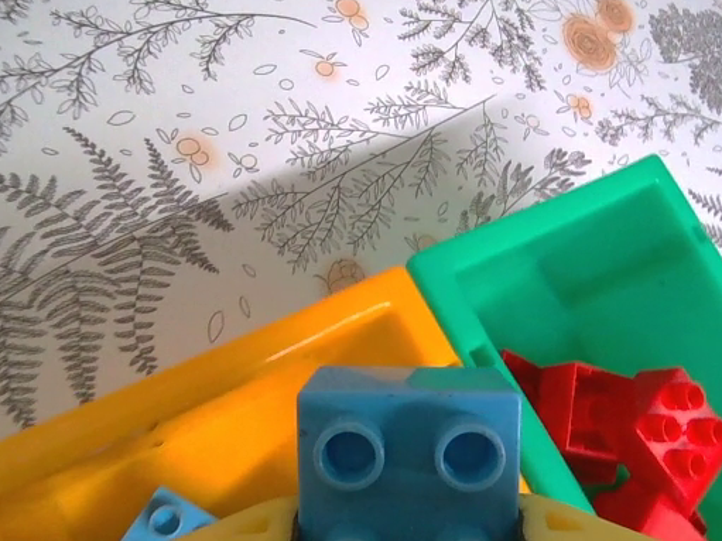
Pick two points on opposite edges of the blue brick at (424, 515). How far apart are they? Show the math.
Actual size ≈ 3.2 cm
Opposite edges: (298, 515), (519, 515)
Apparent size = 519 - 298 = 221 px
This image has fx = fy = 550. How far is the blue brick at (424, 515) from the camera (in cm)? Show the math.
Distance = focal length × actual size / apparent size = 550 × 3.2 / 221 = 8.0 cm
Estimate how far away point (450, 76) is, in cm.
28.7
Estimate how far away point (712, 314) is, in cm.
20.3
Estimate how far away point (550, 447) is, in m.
0.152
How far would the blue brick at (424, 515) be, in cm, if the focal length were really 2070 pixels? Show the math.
Distance = focal length × actual size / apparent size = 2070 × 3.2 / 221 = 30.0 cm
